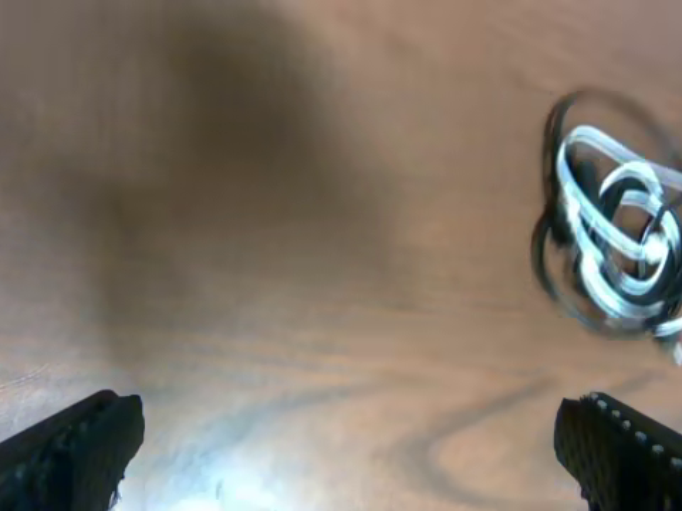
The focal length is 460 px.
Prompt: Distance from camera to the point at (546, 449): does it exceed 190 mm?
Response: yes

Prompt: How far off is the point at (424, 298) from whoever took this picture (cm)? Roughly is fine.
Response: 25 cm

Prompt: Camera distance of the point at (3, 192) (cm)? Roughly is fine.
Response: 19 cm

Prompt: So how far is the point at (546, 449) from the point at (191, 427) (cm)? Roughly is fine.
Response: 20 cm

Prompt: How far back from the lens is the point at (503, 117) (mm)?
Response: 278 mm

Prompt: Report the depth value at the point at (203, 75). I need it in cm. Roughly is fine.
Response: 22 cm

